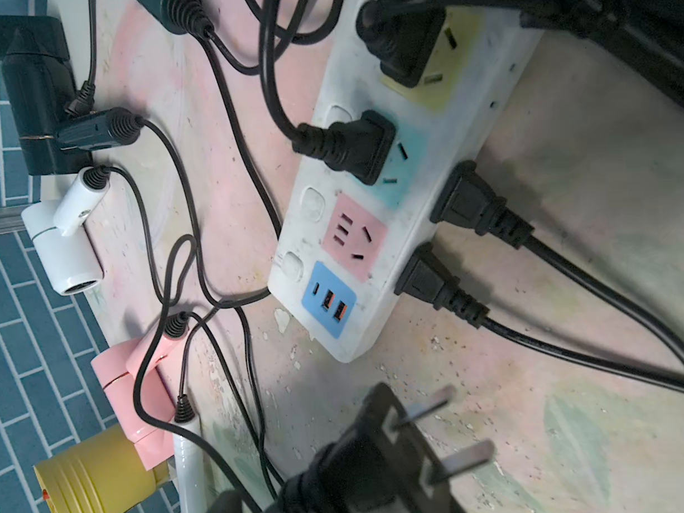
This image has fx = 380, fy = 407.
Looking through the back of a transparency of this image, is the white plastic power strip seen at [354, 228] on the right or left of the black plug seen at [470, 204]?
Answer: Right
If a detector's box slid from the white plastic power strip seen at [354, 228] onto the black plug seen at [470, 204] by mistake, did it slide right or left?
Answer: Right
